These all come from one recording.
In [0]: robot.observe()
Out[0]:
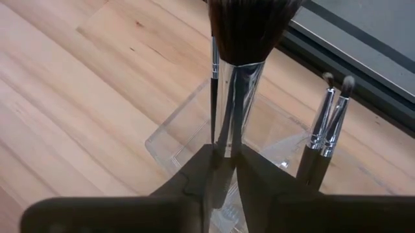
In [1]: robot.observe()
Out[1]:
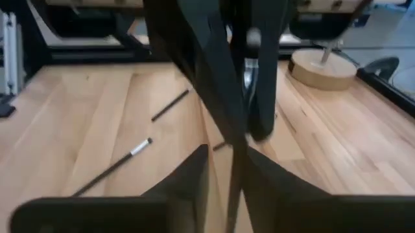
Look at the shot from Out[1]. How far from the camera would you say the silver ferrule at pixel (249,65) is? The depth is 8.0 cm.
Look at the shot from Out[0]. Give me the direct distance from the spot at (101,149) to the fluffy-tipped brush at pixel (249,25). Close to 16.4 cm.
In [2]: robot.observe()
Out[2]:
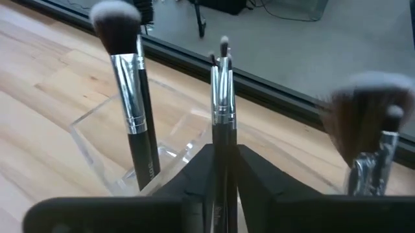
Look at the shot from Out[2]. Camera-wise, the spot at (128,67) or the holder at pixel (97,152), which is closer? That would be the spot at (128,67).
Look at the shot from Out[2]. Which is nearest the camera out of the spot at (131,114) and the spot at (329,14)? The spot at (131,114) is closer.
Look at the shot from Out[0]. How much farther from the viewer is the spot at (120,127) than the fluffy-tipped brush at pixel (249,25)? The spot at (120,127) is 12.4 cm farther back.
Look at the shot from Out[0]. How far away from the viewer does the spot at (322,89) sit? Roughly 20.2 cm.
